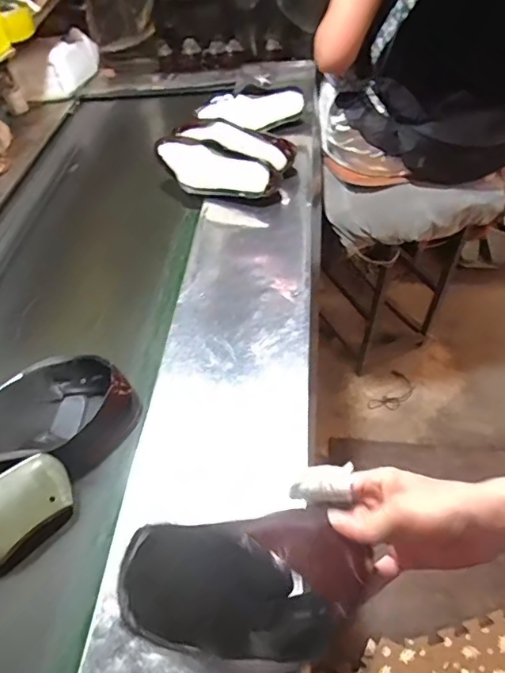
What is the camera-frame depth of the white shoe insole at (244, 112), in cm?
125.1
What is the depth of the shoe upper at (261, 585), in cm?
48.4
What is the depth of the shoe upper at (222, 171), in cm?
108.0
